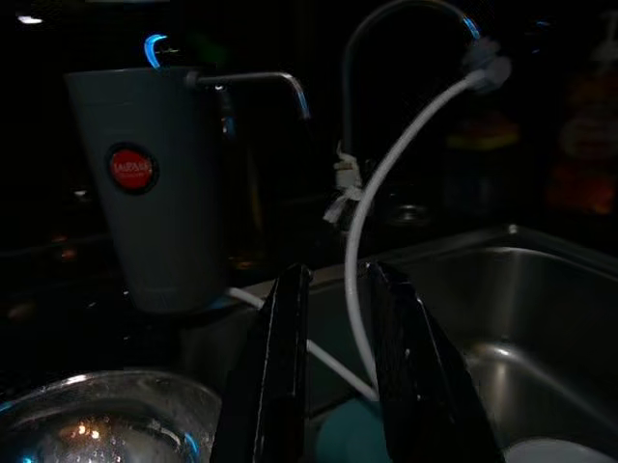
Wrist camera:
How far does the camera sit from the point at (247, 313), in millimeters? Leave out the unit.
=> 454
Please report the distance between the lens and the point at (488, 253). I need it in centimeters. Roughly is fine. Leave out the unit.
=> 56
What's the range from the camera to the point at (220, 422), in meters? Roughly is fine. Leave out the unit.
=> 0.06
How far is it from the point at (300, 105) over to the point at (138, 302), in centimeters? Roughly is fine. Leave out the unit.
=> 26
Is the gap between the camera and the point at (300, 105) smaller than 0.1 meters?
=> no
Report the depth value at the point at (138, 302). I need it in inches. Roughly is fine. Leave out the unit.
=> 16
